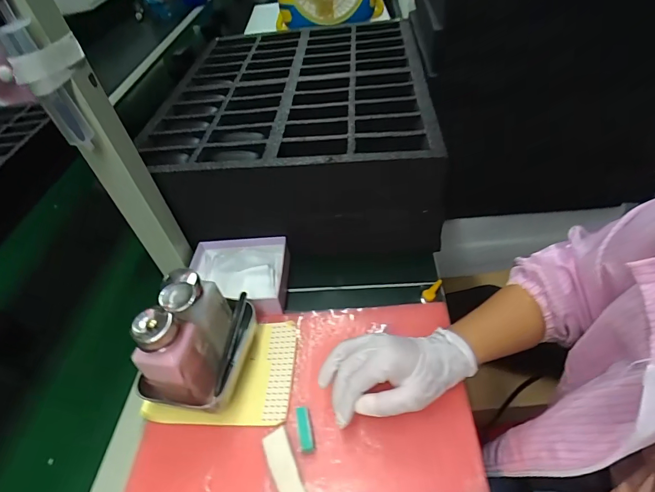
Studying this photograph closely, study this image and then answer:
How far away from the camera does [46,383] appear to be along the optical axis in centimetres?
83.6

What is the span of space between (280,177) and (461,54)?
18.61 inches

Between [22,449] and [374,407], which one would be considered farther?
[22,449]

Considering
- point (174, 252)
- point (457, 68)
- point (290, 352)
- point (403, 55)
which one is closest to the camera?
point (290, 352)

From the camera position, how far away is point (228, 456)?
38.9 centimetres

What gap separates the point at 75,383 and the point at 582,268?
1.010 metres

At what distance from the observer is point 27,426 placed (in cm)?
79.5

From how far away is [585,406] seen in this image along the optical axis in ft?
0.812

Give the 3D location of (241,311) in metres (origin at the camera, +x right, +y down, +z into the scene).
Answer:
(-0.104, 0.079, 0.467)

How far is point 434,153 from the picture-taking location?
0.448 meters

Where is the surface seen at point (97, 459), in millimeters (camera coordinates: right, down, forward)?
(-531, 492, 885)

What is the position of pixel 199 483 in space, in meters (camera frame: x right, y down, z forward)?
(-0.124, 0.231, 0.373)

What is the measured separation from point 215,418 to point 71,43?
0.390 meters

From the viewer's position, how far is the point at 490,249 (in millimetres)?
1032

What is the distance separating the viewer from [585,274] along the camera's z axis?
0.372 metres

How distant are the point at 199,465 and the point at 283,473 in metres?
0.087

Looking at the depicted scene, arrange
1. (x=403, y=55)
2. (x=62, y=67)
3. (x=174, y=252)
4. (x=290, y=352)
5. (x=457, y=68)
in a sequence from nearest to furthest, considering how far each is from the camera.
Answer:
(x=62, y=67)
(x=290, y=352)
(x=174, y=252)
(x=403, y=55)
(x=457, y=68)

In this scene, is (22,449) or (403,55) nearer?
(403,55)

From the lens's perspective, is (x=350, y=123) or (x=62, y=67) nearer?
(x=62, y=67)

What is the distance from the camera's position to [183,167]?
481 millimetres

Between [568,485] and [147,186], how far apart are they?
1.569 feet

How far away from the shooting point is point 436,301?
49.5 cm

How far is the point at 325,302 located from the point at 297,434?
0.624 feet
